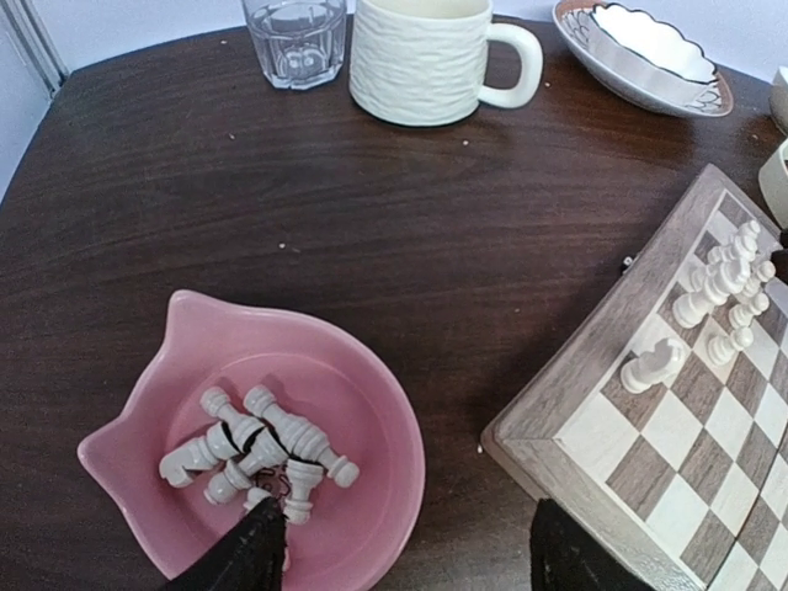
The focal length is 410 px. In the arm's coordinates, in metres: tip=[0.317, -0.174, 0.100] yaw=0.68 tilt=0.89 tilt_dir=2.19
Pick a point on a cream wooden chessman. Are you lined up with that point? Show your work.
Cream wooden chessman: at (655, 366)
Where the gripper would land if lowered vertically: (399, 515)
Gap right in the image ~ 0.109 m
Gap up in the image ~ 0.053 m
Image right, in the arm's axes = (cos(yaw), sin(yaw)) = (cos(0.68), sin(0.68)) = (0.778, 0.629)
Image up, in the arm's axes = (-sin(yaw), cos(yaw)) = (-0.629, 0.778)
Move = gap right * image right + gap up * image up = 0.109 * (0.778, 0.629) + 0.053 * (-0.629, 0.778) = (0.051, 0.110) m
Goal = tip + move = (0.317, -0.174) + (0.051, 0.110) = (0.368, -0.064) m
Length of the move = sqrt(0.051**2 + 0.110**2) = 0.121 m
Lined up (within 0.02 m)? 0.121 >= 0.02, so no
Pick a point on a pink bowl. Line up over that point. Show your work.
Pink bowl: at (324, 376)
Where the gripper would land if lowered vertically: (399, 515)
Gap right in the image ~ -0.034 m
Gap up in the image ~ 0.061 m
Image right, in the arm's axes = (cos(yaw), sin(yaw)) = (cos(0.68), sin(0.68)) = (0.778, 0.629)
Image up, in the arm's axes = (-sin(yaw), cos(yaw)) = (-0.629, 0.778)
Move = gap right * image right + gap up * image up = -0.034 * (0.778, 0.629) + 0.061 * (-0.629, 0.778) = (-0.065, 0.026) m
Goal = tip + move = (0.317, -0.174) + (-0.065, 0.026) = (0.252, -0.148) m
Length of the move = sqrt((-0.065)**2 + 0.026**2) = 0.070 m
Lined up to begin with (within 0.02 m)? 0.070 >= 0.02, so no
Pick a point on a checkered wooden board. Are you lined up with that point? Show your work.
Checkered wooden board: at (685, 452)
Where the gripper would land if lowered vertically: (399, 515)
Gap right in the image ~ 0.141 m
Gap up in the image ~ 0.017 m
Image right, in the arm's axes = (cos(yaw), sin(yaw)) = (cos(0.68), sin(0.68)) = (0.778, 0.629)
Image up, in the arm's axes = (-sin(yaw), cos(yaw)) = (-0.629, 0.778)
Move = gap right * image right + gap up * image up = 0.141 * (0.778, 0.629) + 0.017 * (-0.629, 0.778) = (0.099, 0.102) m
Goal = tip + move = (0.317, -0.174) + (0.099, 0.102) = (0.416, -0.072) m
Length of the move = sqrt(0.099**2 + 0.102**2) = 0.142 m
Lined up (within 0.02 m)? 0.142 >= 0.02, so no
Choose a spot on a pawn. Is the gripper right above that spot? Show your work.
Pawn: at (723, 347)
Where the gripper would land if lowered vertically: (399, 515)
Gap right in the image ~ 0.174 m
Gap up in the image ~ 0.067 m
Image right, in the arm's axes = (cos(yaw), sin(yaw)) = (cos(0.68), sin(0.68)) = (0.778, 0.629)
Image up, in the arm's axes = (-sin(yaw), cos(yaw)) = (-0.629, 0.778)
Move = gap right * image right + gap up * image up = 0.174 * (0.778, 0.629) + 0.067 * (-0.629, 0.778) = (0.093, 0.162) m
Goal = tip + move = (0.317, -0.174) + (0.093, 0.162) = (0.410, -0.012) m
Length of the move = sqrt(0.093**2 + 0.162**2) = 0.187 m
Lined up (within 0.02 m)? 0.187 >= 0.02, so no
